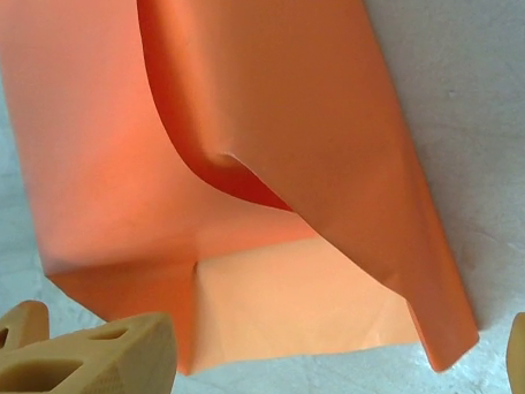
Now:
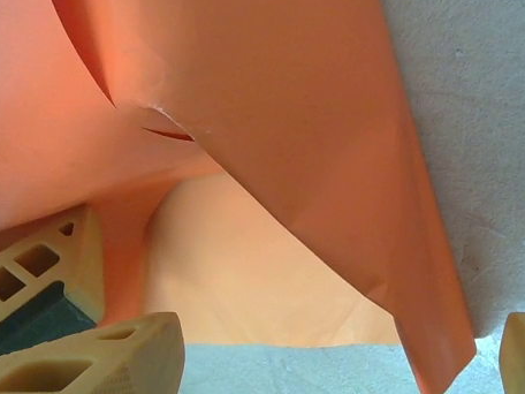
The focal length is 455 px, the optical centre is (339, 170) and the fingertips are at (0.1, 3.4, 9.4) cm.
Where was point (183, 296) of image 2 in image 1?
[231, 318]
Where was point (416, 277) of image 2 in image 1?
[421, 271]
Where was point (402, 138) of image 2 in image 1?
[408, 162]
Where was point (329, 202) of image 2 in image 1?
[351, 211]
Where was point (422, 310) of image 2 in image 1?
[427, 299]
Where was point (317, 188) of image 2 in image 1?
[341, 201]
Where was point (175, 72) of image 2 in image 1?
[242, 128]
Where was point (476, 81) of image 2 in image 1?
[466, 115]
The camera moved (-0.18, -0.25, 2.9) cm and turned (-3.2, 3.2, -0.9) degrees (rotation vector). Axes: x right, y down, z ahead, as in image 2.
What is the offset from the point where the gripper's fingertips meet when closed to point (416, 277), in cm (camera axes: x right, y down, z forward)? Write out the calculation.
In image 1: (421, 271)
Lens distortion: small
With the camera's turn undone = (421, 271) rotated by (3.2, -3.2, 0.9) degrees = (393, 245)
Disparity in y = 245 − 277 = -32 px
Pixels from centre = 245 − 170 = 75 px
Depth = (focal length × move down − pixels from centre × move ahead) ÷ disparity = (455 × (-0.25) − 75 × 2.9) ÷ (-32) = (-113.75 − 217.5) ÷ (-32) = -331.25 ÷ (-32) = 10.4 cm
Right of the camera = (x − centre x) × depth ÷ focal length = (416 − 339) × 10.4 ÷ 455 = 1.8 cm
Down from the camera = (y − centre y) × depth ÷ focal length = (277 − 170) × 10.4 ÷ 455 = 2.4 cm
From the fingertips = (right, down, depth) − fingertips = (1.8, 2.4, 10.4) − (0.1, 3.4, 9.4) = (1.7, -1.0, 1.0) cm
Between the fingers? maybe
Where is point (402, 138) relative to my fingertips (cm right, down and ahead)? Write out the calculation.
In image 1: (408, 162)
Lens distortion: small
With the camera's turn undone = (408, 162) rotated by (3.2, -3.2, 0.9) degrees = (383, 138)
Disparity in x = 383 − 402 = -19 px
Pixels from centre = 383 − 339 = 44 px
Depth = (focal length × move right − pixels from centre × move ahead) ÷ disparity = (455 × (-0.18) − 44 × 2.9) ÷ (-19) = (-81.9 − 127.6) ÷ (-19) = -209.5 ÷ (-19) = 11.0 cm
Right of the camera = (x − centre x) × depth ÷ focal length = (402 − 339) × 11.0 ÷ 455 = 1.5 cm
Down from the camera = (y − centre y) × depth ÷ focal length = (138 − 170) × 11.0 ÷ 455 = -0.8 cm
From the fingertips = (right, down, depth) − fingertips = (1.5, -0.8, 11.0) − (0.1, 3.4, 9.4) = (1.4, -4.2, 1.6) cm
Between the fingers? no
